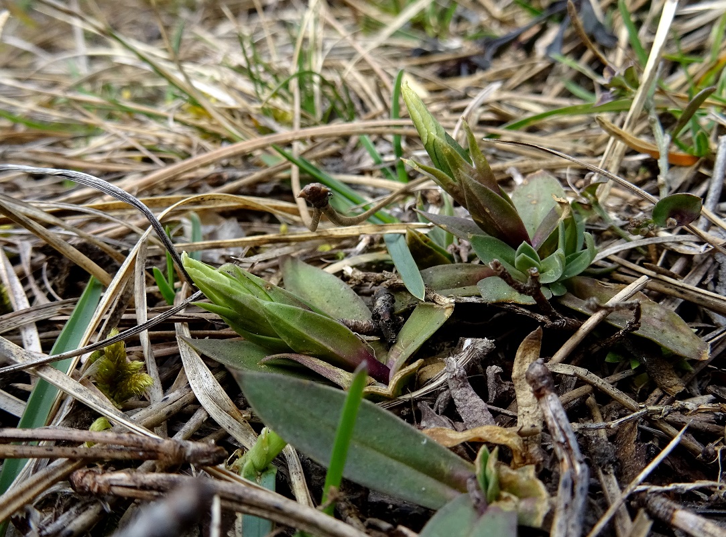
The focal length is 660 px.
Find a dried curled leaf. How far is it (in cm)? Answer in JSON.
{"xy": [527, 396], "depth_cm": 9.4}
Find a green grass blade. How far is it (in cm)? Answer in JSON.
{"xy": [344, 436], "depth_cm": 8.0}
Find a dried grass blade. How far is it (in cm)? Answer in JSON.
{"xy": [212, 393], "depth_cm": 10.3}
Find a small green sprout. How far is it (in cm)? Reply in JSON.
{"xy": [504, 217], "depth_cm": 10.7}
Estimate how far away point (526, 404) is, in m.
0.093
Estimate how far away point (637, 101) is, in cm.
13.5
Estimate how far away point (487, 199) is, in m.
0.105
